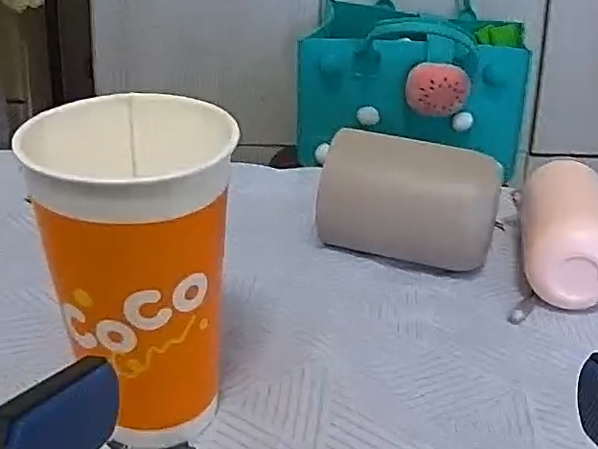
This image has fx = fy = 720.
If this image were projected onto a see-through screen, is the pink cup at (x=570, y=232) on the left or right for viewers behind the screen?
left
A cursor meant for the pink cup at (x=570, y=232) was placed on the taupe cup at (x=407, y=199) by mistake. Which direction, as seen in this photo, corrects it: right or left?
right
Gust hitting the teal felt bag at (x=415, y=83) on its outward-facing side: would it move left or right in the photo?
left
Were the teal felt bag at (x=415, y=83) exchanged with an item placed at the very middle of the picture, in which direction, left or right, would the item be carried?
right
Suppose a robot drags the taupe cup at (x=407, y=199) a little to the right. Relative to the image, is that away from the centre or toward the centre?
away from the centre
